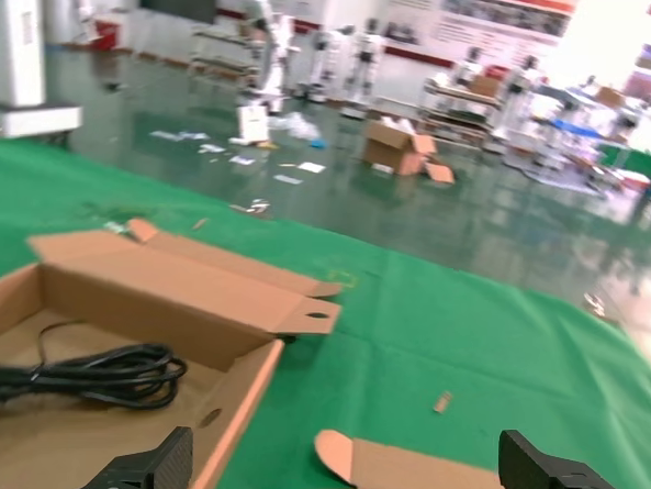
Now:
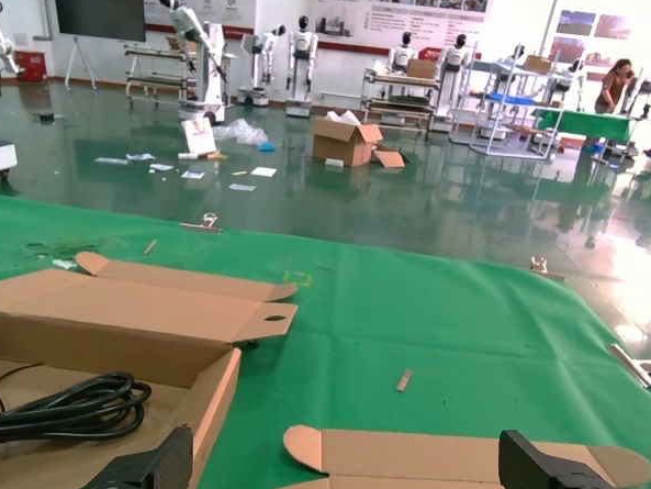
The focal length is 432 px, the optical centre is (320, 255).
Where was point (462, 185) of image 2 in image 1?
[509, 209]
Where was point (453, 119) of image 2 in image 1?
[510, 141]
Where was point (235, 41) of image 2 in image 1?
[301, 35]
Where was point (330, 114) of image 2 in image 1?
[386, 120]
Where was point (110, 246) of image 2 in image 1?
[161, 217]
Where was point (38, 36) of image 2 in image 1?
[118, 8]
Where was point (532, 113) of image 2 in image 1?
[594, 147]
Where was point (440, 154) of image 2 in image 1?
[491, 175]
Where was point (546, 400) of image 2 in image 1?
[593, 451]
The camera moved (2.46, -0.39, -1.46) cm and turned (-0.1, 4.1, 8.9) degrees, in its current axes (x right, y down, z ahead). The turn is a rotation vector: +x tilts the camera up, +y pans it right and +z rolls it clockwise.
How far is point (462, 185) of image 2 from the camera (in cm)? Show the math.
Same point in image 1: (509, 209)
Lens distortion: small
Corrected for the turn = (509, 209) rotated by (0.1, -4.1, -8.9) degrees = (464, 184)
Shift in x = 464 - 462 = 2 px, too small to triangulate
Depth ≈ 400.8 cm
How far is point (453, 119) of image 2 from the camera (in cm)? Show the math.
Same point in image 1: (510, 141)
Lens distortion: small
Corrected for the turn = (510, 141) rotated by (0.1, -4.1, -8.9) degrees = (455, 118)
Shift in x = 455 - 453 = 2 px, too small to triangulate
Depth ≈ 558.4 cm
